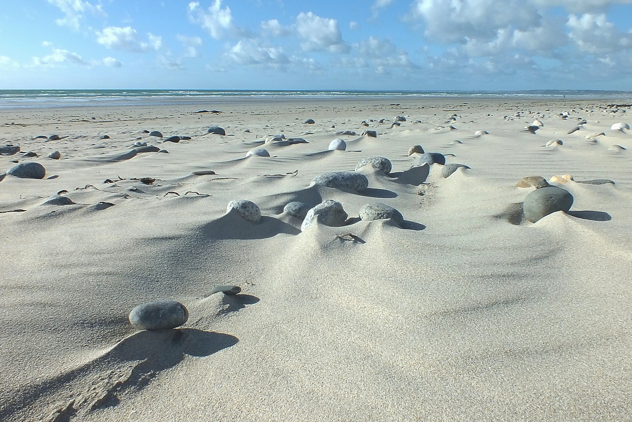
For this image, determine the depth of the rounded stone located at (158, 315). Measure in cm. -> 85.4
Depth of the spot at pixel (481, 359) from the viewer, in cm? -> 77.4
Determine whether the spot at pixel (83, 342) is located at a distance greater than 50 centimeters from the camera. -> yes
Estimate the camera's range to the spot at pixel (301, 350). Measure in cm. -> 82.0
Has the spot at pixel (108, 344) got more than 39 centimeters of space between it and the camera? -> yes
How far would I have to move to get from the rounded stone located at (158, 315) to the spot at pixel (108, 344) in a straight line, in cm? -> 8.5
